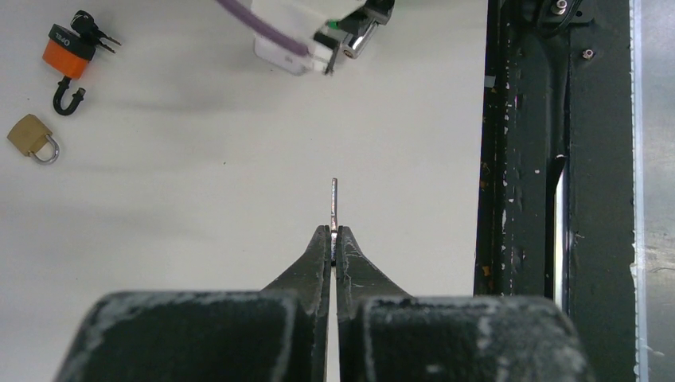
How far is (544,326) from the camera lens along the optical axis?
0.032 meters

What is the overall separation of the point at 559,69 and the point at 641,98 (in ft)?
0.266

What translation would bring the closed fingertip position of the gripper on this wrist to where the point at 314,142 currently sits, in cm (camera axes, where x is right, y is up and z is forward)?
(-2.5, 7.0, 20.8)

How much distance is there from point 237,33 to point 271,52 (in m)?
0.181

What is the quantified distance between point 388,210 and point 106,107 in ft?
1.094

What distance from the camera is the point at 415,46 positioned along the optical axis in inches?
14.20

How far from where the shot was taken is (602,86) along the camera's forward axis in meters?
0.335

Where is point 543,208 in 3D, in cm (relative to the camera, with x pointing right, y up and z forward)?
(19.7, -1.7, 32.9)

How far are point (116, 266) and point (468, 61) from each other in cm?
42.8

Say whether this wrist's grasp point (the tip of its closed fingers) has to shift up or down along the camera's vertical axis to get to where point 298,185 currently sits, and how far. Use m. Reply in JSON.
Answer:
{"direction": "up", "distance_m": 0.025}

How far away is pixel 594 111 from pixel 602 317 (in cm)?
19.5

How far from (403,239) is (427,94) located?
0.151m

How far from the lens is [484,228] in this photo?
0.340 metres

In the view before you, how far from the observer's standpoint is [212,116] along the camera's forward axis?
369mm

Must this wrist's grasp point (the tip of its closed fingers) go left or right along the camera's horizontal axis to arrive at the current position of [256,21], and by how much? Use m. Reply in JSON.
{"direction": "left", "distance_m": 0.051}

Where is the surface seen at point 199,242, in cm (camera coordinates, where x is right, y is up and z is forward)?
(-14.6, -5.2, 35.4)

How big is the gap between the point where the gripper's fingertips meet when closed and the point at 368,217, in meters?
0.198

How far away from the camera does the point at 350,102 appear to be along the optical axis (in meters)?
0.359

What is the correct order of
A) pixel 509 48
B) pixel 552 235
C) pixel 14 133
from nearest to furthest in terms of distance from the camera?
pixel 552 235, pixel 509 48, pixel 14 133

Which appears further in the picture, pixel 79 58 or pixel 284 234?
pixel 79 58

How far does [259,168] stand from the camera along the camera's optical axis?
35.9 centimetres

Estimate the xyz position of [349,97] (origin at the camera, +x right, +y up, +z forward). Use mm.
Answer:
(10, 99, 360)

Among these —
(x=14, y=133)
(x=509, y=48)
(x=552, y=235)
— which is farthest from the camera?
(x=14, y=133)

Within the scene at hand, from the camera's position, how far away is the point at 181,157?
0.366m

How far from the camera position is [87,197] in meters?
0.370

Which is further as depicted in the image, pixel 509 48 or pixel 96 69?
pixel 96 69
